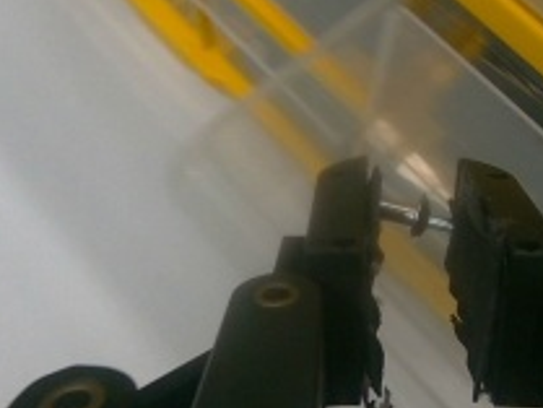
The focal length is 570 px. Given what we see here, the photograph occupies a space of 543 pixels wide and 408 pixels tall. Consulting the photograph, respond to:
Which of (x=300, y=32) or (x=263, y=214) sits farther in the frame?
(x=263, y=214)

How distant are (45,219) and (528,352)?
0.312 m

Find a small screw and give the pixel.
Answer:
(404, 216)

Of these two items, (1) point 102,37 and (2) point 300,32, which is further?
(1) point 102,37

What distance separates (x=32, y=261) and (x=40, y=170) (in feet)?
0.178

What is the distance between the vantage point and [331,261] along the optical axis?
0.260ft

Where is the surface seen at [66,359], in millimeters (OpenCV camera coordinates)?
(-105, 81, 317)

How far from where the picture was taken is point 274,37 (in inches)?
9.76

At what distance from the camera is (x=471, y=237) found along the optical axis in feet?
0.287

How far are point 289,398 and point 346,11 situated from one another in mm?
168

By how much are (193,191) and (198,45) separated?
8.9 centimetres

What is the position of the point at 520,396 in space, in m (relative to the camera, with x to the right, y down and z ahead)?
(0.036, 0.028, 0.078)

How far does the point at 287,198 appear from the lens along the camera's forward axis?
13.51 inches

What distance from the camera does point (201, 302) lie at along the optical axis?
325 millimetres

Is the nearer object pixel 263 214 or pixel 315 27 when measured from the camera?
pixel 315 27

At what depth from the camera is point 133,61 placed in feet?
1.230

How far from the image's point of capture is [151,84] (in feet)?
1.214

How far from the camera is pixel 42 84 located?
0.371 m

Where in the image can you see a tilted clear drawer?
(481,146)
